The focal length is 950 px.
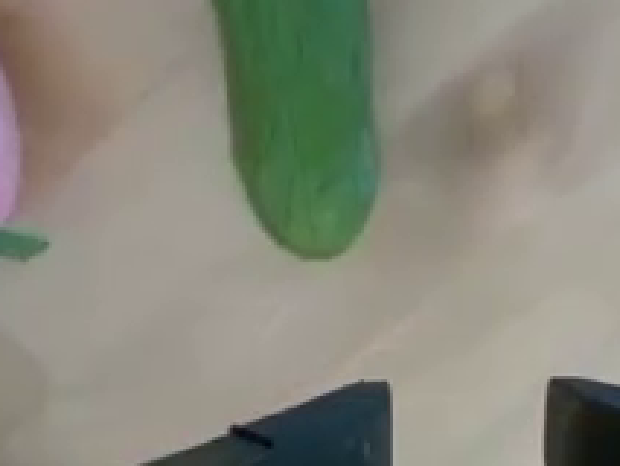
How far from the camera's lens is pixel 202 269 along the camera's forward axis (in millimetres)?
270

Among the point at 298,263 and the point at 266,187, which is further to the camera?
the point at 298,263

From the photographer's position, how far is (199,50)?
0.25m

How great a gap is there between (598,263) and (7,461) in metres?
0.19

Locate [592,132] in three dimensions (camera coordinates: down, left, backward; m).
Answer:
(-0.028, -0.078, -0.256)

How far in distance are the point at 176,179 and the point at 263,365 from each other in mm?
63

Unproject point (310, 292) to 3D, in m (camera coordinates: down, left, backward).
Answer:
(0.017, 0.000, -0.273)

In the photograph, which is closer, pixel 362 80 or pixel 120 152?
pixel 362 80

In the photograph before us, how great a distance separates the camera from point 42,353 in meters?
0.28

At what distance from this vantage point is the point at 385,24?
245 mm

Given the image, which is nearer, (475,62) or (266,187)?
(266,187)

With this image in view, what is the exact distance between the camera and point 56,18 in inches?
9.58

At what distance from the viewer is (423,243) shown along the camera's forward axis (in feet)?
0.88

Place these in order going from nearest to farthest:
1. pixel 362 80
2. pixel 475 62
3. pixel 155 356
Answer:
pixel 362 80, pixel 475 62, pixel 155 356

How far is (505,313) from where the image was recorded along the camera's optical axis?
276mm

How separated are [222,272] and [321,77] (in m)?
0.08

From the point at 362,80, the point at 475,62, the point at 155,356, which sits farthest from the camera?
the point at 155,356

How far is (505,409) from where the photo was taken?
289 mm

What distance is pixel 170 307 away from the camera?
10.80 inches

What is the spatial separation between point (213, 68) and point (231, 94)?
0.106 ft

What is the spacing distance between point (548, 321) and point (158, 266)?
0.12 meters

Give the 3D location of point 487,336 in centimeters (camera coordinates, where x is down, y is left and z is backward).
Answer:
(3.1, -5.3, -27.9)

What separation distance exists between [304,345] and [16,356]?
0.275 feet
